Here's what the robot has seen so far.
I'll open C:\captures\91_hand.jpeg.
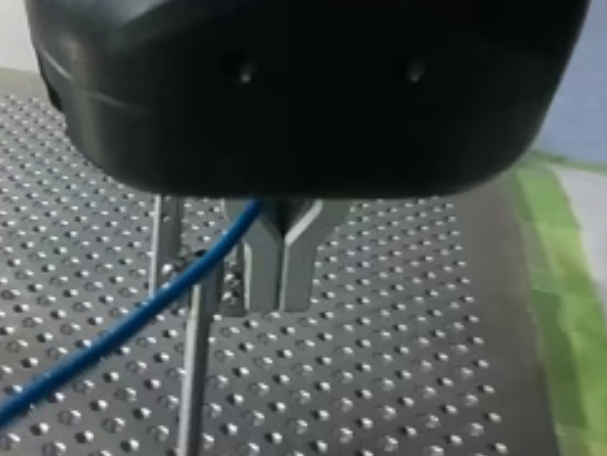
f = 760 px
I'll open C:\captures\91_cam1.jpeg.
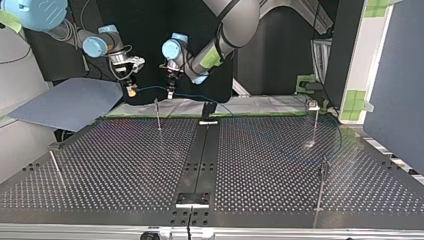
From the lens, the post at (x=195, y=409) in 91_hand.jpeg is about 26.1 cm away.
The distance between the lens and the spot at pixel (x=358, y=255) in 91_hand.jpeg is 48.6 cm.
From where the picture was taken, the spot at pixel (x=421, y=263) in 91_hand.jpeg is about 49.1 cm away.
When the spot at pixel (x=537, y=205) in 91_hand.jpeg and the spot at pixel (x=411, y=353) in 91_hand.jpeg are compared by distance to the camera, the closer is the spot at pixel (x=411, y=353) in 91_hand.jpeg.
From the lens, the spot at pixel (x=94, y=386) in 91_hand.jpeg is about 34.7 cm away.
